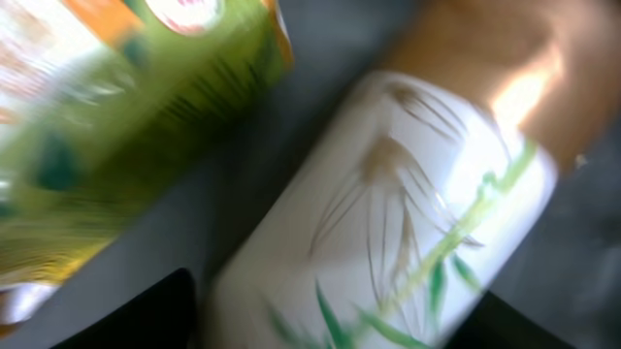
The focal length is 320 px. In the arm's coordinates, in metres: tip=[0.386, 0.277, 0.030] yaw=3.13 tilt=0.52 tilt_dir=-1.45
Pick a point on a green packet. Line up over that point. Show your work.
Green packet: pixel (132, 73)
Spot straight below the gripper: (308, 287)
Error right in the image: about -0.039 m
Error up in the image: about 0.057 m
Image right, in the arm's axes = (cos(yaw), sin(yaw)) = (cos(3.13), sin(3.13)) = (-1.000, 0.012)
Image up, in the arm's axes = (-sin(yaw), cos(yaw)) = (-0.012, -1.000)
Move = error right * image right + error up * image up = -0.039 * (-1.000, 0.012) + 0.057 * (-0.012, -1.000) = (0.038, -0.057) m
Goal = tip + move = (0.386, 0.277) + (0.038, -0.057) = (0.424, 0.220) m
Distance to move = sqrt(0.038^2 + (-0.057)^2) = 0.069 m
Lined up before the move (within 0.02 m)? 0.069 >= 0.02, so no
